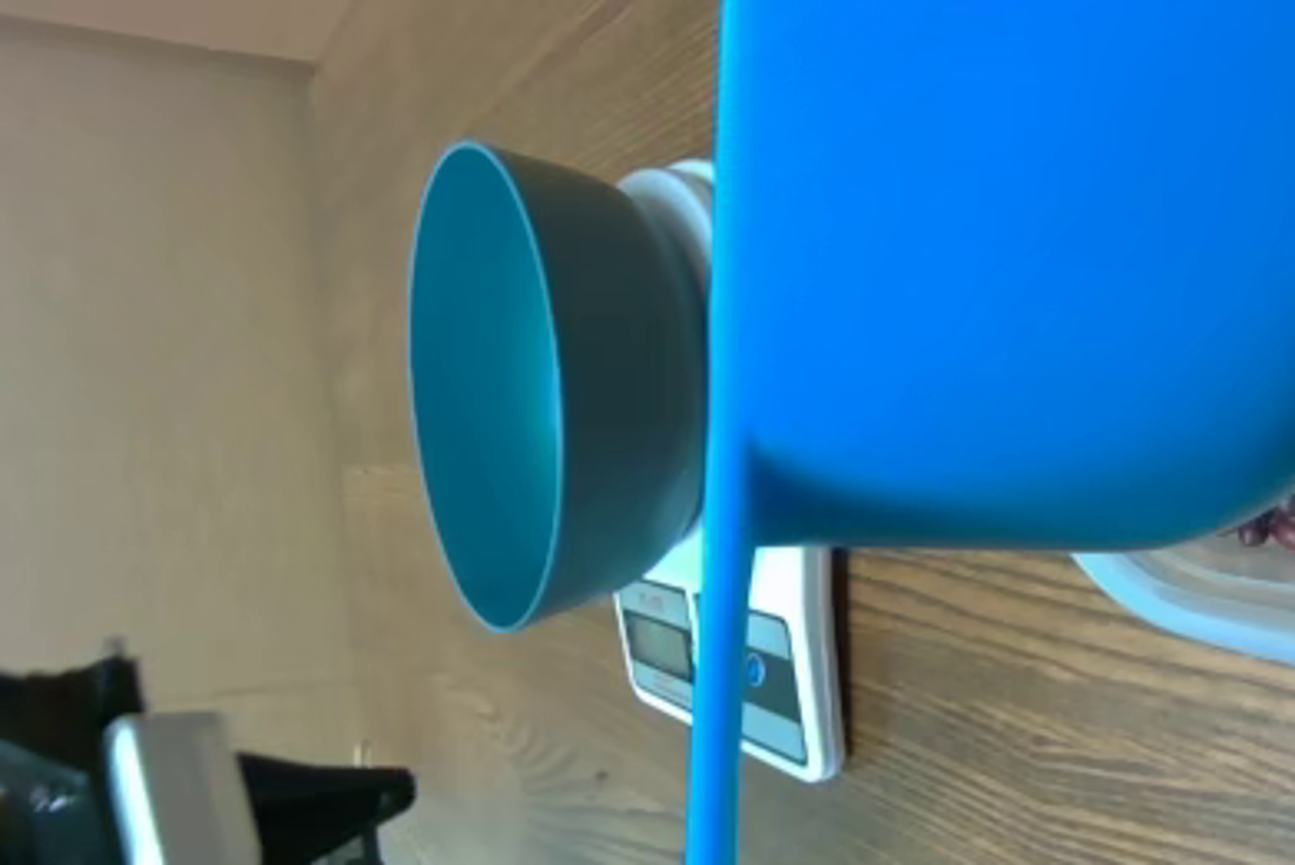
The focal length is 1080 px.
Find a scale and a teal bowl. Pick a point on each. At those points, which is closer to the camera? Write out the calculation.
Scale: at (793, 674), depth: about 37.4 cm
Teal bowl: at (508, 389), depth: about 45.1 cm
Comparison: 37.4 < 45.1
Closer: scale
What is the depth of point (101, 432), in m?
0.924
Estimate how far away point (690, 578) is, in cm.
42.1
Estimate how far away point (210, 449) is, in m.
0.975
